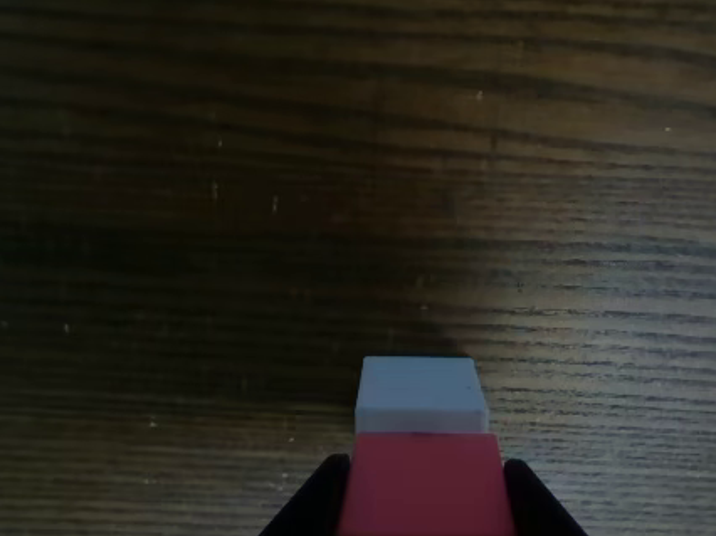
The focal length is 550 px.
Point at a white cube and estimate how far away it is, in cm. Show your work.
Location: (421, 392)
Edge pixels: (358, 394), (481, 394)
Span in the image = 481 - 358 = 123 px
Physical span ≈ 2.5 cm
Distance = focal length * physical span / span in the image = 550 * 2.5 / 123 = 11.2 cm
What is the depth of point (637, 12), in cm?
11.2
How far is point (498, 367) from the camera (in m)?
0.131
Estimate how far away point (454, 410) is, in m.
0.107
